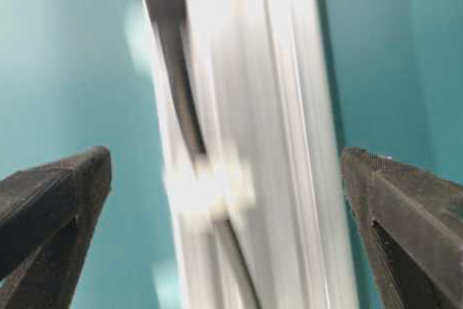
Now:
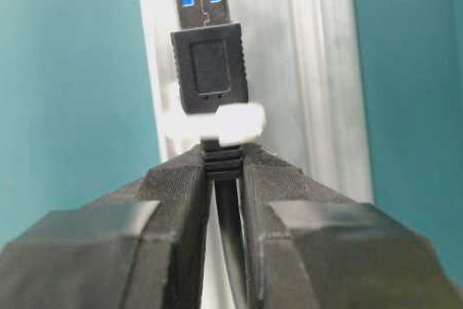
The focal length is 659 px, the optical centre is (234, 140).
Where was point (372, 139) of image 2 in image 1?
out of view
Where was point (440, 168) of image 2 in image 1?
out of view
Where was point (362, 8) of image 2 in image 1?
out of view
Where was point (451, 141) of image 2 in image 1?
out of view
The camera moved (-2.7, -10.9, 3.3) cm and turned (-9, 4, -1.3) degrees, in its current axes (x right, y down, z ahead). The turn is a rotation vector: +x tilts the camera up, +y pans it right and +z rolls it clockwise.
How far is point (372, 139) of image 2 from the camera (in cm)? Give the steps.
Match in image 1: out of view, so can't triangulate
Depth by eye ≈ 22.1 cm
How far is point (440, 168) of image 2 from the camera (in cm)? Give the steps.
Match in image 1: out of view, so can't triangulate
Depth by eye ≈ 22.4 cm
